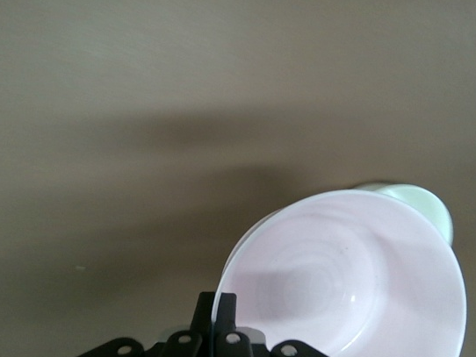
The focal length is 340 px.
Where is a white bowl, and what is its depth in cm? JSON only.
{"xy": [347, 273], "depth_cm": 19.1}
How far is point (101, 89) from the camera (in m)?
0.27
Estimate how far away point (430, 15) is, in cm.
29.9
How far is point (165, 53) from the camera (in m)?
0.27
